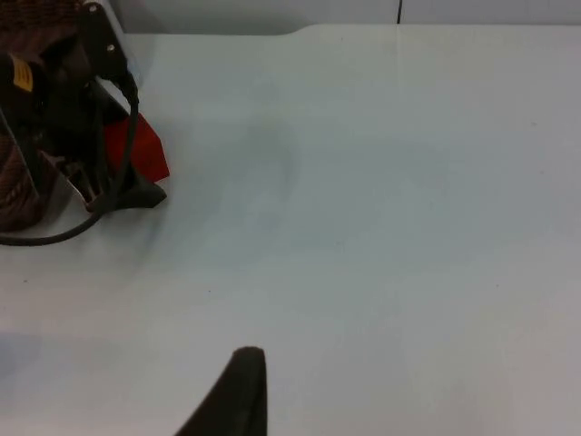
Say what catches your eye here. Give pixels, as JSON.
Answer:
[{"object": "red cube", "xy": [136, 153]}]

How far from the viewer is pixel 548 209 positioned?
20.35 inches

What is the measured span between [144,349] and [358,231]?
21.2 centimetres

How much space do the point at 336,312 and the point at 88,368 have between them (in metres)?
0.198

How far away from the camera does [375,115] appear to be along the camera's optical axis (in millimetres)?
612

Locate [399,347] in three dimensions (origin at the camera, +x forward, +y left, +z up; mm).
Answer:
(431, -86, -88)

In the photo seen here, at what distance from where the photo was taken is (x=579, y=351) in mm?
424

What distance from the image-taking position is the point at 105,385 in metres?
0.419

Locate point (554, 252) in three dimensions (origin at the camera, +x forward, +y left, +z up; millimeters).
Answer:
(485, -230, -16)

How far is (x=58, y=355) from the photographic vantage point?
43.7 centimetres

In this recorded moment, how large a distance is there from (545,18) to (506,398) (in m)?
0.533

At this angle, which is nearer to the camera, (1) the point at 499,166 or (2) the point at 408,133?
(1) the point at 499,166

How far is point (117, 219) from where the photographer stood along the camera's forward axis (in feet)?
1.724

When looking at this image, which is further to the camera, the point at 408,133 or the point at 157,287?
the point at 408,133

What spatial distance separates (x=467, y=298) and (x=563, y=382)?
0.300 feet

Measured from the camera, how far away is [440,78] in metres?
0.651

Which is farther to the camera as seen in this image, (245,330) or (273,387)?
(245,330)

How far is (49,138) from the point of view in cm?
42.6
